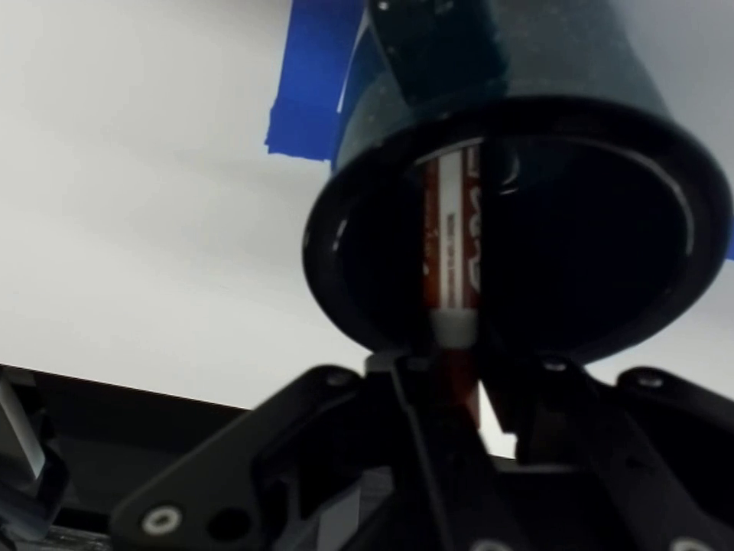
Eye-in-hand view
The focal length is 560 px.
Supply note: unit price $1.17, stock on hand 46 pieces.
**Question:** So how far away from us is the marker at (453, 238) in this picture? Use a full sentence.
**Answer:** Seen from the camera, the marker at (453, 238) lies at a depth of 16.0 centimetres.

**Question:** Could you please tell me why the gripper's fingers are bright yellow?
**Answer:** The gripper's fingers are actually black, not bright yellow.

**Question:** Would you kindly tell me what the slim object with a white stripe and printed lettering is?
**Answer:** It is a marker.

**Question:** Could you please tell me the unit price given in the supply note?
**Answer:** The unit price given is $1.17.

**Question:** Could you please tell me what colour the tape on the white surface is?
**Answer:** The tape is blue.

